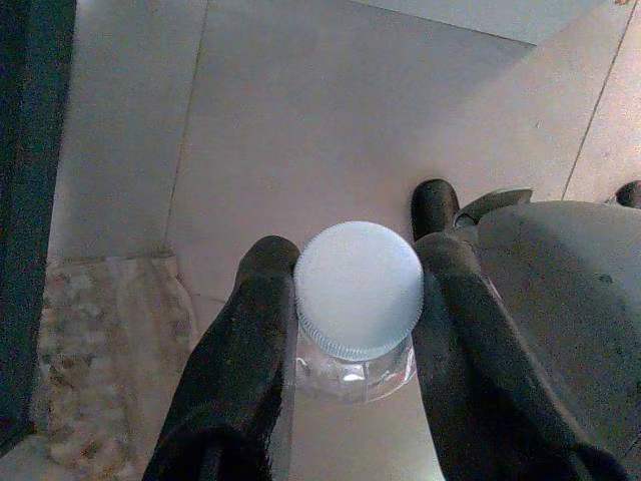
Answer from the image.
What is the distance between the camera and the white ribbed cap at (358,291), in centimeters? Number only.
8.3
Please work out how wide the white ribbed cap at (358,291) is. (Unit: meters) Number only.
0.026
